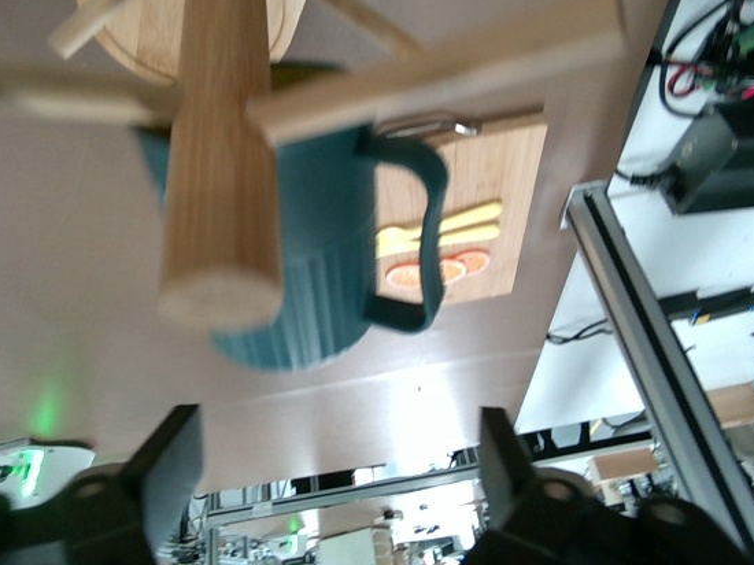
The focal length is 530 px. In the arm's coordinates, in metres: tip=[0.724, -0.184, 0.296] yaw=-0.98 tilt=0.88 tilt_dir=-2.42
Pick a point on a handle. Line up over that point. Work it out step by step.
Handle: pixel (406, 317)
Spot straight below the gripper: (327, 346)
Error right in the picture ~ 0.030 m
Error up in the picture ~ -0.001 m
Picture right, in the arm's axes = (cos(yaw), sin(yaw)) = (cos(-0.98), sin(-0.98)) = (0.557, -0.830)
Picture up, in the arm's axes = (-sin(yaw), cos(yaw)) = (0.830, 0.557)
Move = error right * picture right + error up * picture up = 0.030 * (0.557, -0.830) + (-0.001) * (0.830, 0.557) = (0.016, -0.025) m
Goal = tip + move = (0.724, -0.184) + (0.016, -0.025) = (0.740, -0.209) m
Distance to move = sqrt(0.016**2 + (-0.025)**2) = 0.030 m
Lined up before moving (within 0.02 m)? 0.030 >= 0.02, so no
